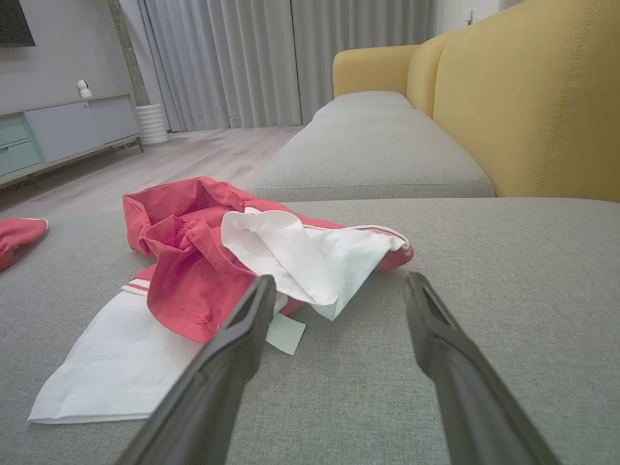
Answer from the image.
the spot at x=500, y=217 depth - 37.3 cm
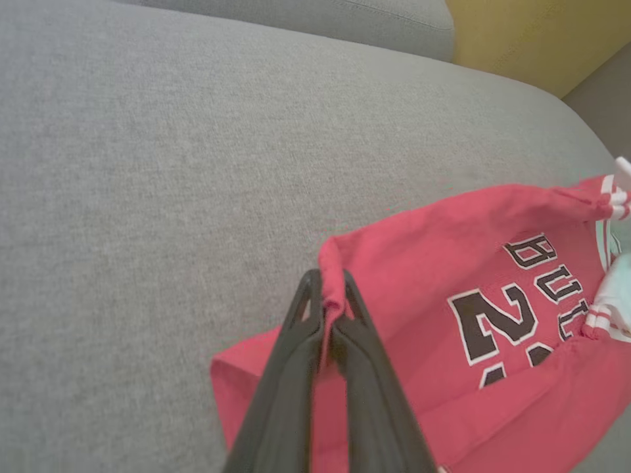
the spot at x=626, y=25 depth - 57.9 cm
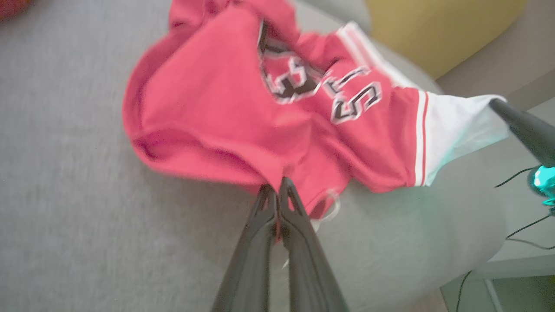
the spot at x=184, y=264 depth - 13.0 cm
